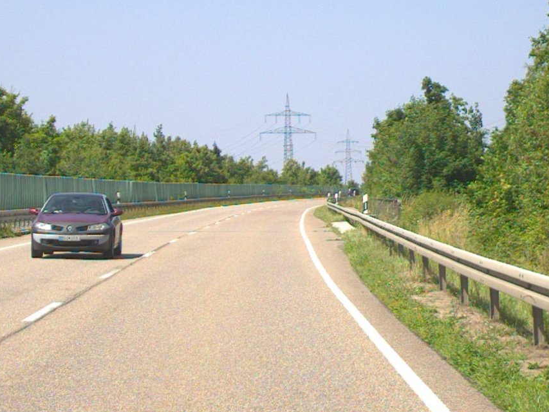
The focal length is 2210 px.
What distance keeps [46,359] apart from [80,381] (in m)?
2.12

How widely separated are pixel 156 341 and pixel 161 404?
19.1 feet

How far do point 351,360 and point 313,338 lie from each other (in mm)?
2704

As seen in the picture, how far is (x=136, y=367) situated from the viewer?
1825 centimetres

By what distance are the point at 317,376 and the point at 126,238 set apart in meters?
30.4

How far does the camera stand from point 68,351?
19733 mm

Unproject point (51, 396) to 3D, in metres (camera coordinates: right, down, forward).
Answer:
(-1.58, 1.34, 15.58)

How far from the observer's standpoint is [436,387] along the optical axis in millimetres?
16506

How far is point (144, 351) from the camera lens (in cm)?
1974

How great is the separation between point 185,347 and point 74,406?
16.9 ft

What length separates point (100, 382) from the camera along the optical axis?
16.7 metres

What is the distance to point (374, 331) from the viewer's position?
75.1 feet

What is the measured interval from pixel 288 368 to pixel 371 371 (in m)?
0.77

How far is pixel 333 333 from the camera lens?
73.2 ft

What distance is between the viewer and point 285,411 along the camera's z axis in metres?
14.8

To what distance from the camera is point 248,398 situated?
15584 millimetres

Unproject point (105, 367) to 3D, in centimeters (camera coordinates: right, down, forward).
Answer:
(-140, 133, 1826)

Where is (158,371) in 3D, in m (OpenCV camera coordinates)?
(-0.93, 1.32, 17.60)
